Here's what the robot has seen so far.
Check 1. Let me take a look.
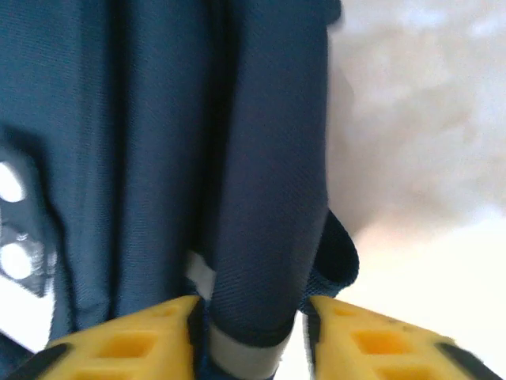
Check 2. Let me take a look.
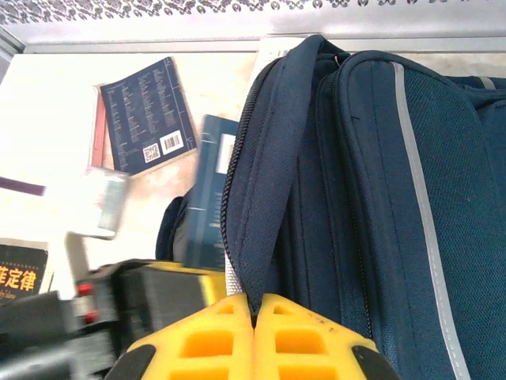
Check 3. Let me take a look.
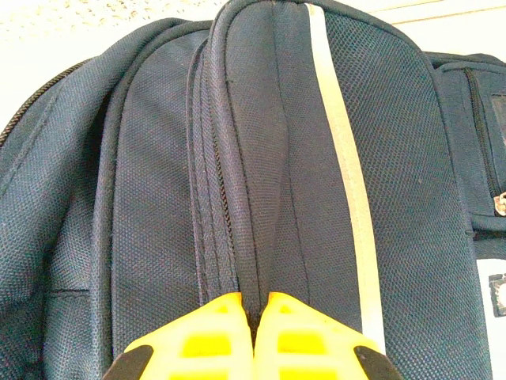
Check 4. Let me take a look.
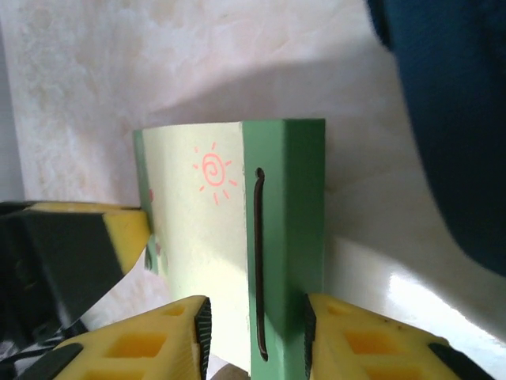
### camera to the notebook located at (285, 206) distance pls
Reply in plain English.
86 mm.

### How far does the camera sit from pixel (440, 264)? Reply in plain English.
That's 95 mm.

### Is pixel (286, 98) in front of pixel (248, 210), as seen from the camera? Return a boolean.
False

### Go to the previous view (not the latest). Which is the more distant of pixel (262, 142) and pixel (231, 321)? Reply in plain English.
Farther: pixel (262, 142)

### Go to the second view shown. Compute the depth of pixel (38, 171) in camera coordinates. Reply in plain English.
530 mm, roughly.

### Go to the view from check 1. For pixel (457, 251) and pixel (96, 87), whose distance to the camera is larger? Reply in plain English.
That's pixel (457, 251).

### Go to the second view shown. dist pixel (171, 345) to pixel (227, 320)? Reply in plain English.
That's roughly 14 mm.

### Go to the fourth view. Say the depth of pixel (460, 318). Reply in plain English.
Roughly 93 mm from the viewpoint.

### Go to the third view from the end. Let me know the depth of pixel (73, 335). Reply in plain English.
The camera is 160 mm from pixel (73, 335).

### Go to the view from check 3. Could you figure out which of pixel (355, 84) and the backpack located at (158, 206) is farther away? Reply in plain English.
Pixel (355, 84), by depth.

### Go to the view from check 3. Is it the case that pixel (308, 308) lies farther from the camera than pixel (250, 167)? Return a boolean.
False

